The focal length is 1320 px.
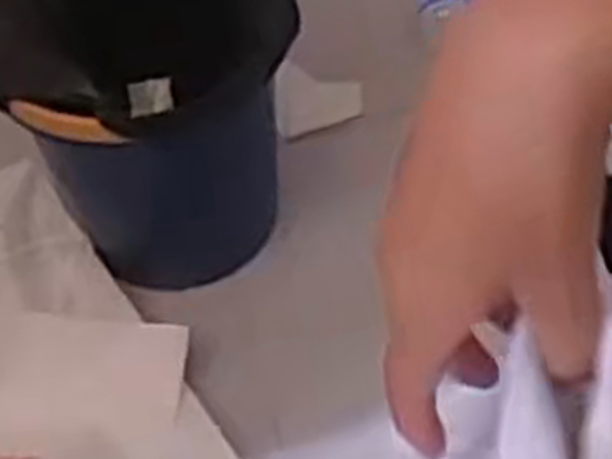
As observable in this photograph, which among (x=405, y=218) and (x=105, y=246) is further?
(x=105, y=246)

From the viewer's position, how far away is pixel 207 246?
4.436ft

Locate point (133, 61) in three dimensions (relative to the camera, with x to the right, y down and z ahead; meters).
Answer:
(-0.171, -0.166, 1.304)

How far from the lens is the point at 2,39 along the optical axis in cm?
114.8

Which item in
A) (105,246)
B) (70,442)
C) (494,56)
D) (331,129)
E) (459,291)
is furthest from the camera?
(331,129)

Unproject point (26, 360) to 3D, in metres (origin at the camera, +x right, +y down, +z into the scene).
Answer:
(-0.254, 0.120, 1.209)

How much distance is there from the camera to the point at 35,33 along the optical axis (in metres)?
1.210

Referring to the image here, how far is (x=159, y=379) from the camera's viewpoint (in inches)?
49.10

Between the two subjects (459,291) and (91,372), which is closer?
(459,291)

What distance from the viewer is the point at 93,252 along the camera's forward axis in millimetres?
1296

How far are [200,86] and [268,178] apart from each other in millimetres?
155

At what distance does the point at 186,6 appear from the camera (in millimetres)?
1293

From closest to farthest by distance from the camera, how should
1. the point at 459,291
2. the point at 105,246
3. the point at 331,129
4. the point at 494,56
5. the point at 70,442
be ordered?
the point at 494,56, the point at 459,291, the point at 70,442, the point at 105,246, the point at 331,129

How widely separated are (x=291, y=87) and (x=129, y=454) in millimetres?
482

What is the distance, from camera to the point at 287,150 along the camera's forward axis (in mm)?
1469

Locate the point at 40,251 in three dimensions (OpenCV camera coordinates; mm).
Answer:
(-253, 21, 1263)

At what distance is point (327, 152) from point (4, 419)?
486mm

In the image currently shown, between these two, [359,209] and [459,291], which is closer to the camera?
[459,291]

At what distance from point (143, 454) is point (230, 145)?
0.294 m

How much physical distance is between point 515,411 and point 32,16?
937mm

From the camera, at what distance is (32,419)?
1204 millimetres

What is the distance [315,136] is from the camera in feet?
4.884

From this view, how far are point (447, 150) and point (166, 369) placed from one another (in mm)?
946
